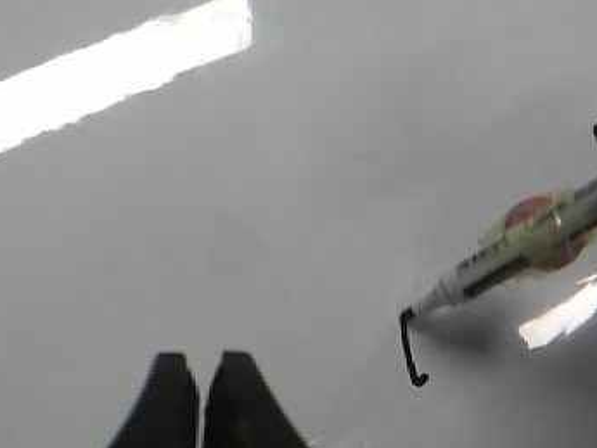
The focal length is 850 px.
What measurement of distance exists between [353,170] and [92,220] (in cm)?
11.9

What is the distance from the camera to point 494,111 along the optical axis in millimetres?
420

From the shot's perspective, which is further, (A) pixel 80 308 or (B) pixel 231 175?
(B) pixel 231 175

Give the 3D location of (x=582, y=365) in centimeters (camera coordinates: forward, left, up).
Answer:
(38.7, -11.9, -6.0)

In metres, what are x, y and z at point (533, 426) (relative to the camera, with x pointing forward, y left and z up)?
(0.368, -0.094, -0.082)

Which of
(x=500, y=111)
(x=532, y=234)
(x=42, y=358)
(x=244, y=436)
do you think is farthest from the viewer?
(x=500, y=111)

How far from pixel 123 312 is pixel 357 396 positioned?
0.098 m

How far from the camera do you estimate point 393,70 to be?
40.7 cm

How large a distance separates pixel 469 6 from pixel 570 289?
0.485 feet

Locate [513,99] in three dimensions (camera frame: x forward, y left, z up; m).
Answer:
(0.427, -0.103, 0.061)

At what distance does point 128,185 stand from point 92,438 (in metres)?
0.099

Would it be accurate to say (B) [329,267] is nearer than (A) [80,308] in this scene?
No

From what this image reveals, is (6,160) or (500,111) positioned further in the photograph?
(500,111)

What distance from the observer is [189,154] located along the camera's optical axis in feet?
1.161

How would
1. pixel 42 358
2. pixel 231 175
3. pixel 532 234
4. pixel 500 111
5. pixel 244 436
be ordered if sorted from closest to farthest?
pixel 244 436 < pixel 42 358 < pixel 532 234 < pixel 231 175 < pixel 500 111

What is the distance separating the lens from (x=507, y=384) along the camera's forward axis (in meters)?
0.371

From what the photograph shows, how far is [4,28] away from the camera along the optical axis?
0.341 metres

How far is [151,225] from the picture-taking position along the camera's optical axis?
338mm

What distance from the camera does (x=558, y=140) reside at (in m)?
0.427

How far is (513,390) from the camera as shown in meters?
0.371

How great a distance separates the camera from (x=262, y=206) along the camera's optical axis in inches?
14.09

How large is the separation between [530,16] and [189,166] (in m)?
0.208

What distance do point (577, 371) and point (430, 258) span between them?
0.253 ft
